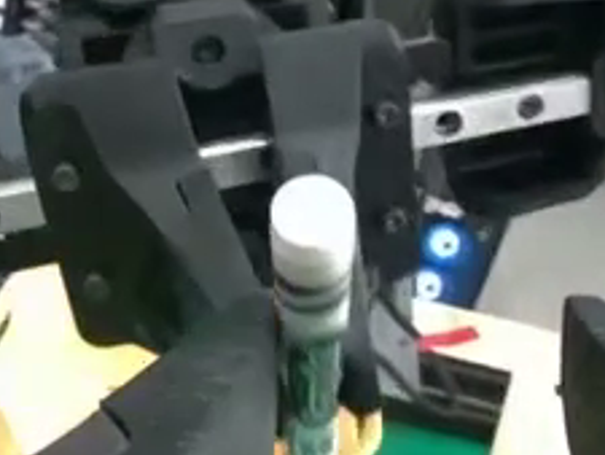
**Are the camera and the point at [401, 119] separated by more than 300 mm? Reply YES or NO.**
NO

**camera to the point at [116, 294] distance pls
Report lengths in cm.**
about 17.2 cm

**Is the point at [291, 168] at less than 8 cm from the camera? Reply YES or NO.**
NO

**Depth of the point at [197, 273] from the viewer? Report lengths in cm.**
about 14.2 cm

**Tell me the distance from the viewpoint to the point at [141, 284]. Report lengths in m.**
about 0.170 m

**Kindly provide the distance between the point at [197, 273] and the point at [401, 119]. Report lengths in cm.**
about 5.8 cm

